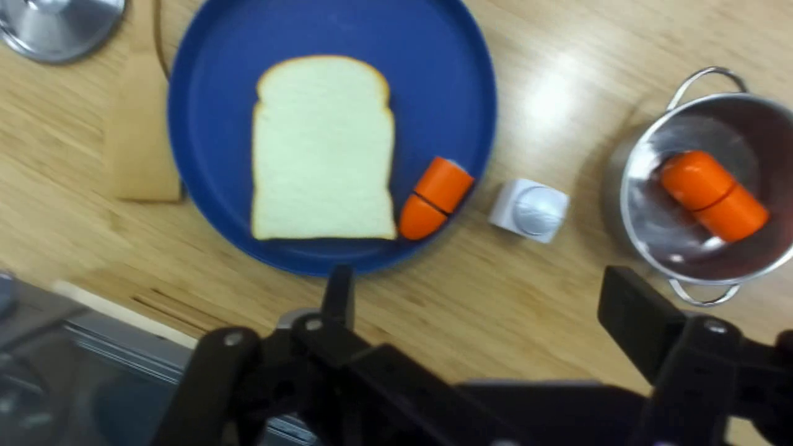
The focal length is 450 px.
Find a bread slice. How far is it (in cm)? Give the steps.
Pixel: (323, 148)
Edge pixels: (322, 56), (324, 238)
Span in pixels = √((324 − 322)² + (238 − 56)²) = 182 px
Physical span ≈ 13.3 cm
Depth = focal length × physical span ÷ span in pixels = 450 × 13.3 ÷ 182 = 32.9 cm
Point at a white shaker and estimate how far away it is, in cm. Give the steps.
Pixel: (533, 210)
Edge pixels: (520, 235), (539, 183)
Span in pixels = √((539 − 520)² + (235 − 183)²) = 55 px
Physical span ≈ 3.5 cm
Depth = focal length × physical span ÷ span in pixels = 450 × 3.5 ÷ 55 = 28.6 cm
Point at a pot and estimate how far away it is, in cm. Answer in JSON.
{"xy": [758, 134], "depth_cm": 30.6}
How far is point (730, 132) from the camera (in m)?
0.321
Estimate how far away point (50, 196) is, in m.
0.378
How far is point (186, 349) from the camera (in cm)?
30.6
